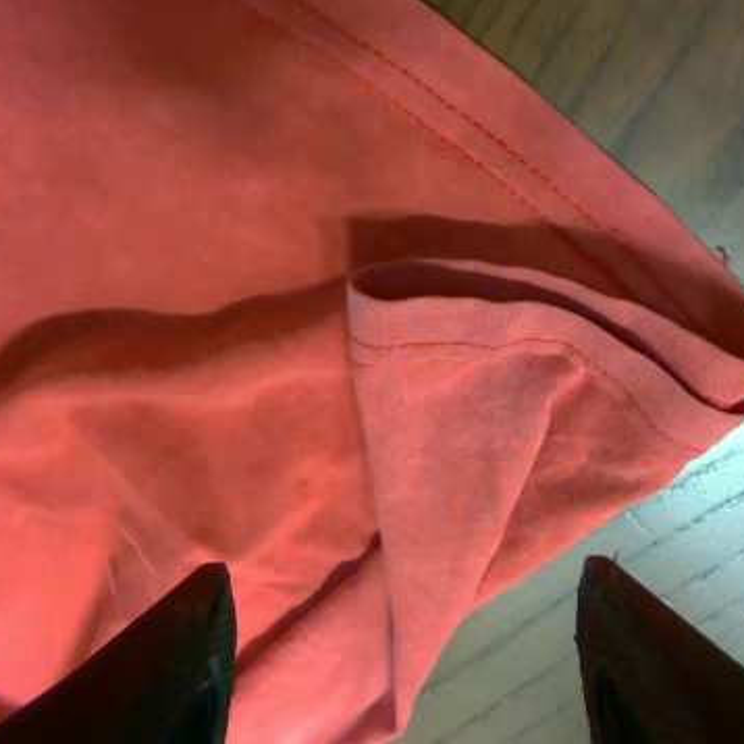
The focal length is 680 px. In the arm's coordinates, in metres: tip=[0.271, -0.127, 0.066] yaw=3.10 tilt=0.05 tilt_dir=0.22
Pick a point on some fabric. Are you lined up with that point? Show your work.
Fabric: pixel (215, 294)
Going straight down, the gripper lands at: (415, 397)
Offset right in the image ≈ -0.048 m
Offset up in the image ≈ 0.020 m
Image right, in the arm's axes = (cos(yaw), sin(yaw)) = (cos(3.10), sin(3.10)) = (-0.999, 0.042)
Image up, in the arm's axes = (-sin(yaw), cos(yaw)) = (-0.042, -0.999)
Move = offset right × image right + offset up × image up = -0.048 × (-0.999, 0.042) + 0.020 × (-0.042, -0.999) = (0.047, -0.022) m
New position = tip + move = (0.271, -0.127) + (0.047, -0.022) = (0.318, -0.149) m
Distance to move = √(0.047² + (-0.022)²) = 0.052 m
Lined up (within 0.02 m)? 0.052 ≥ 0.02, so no
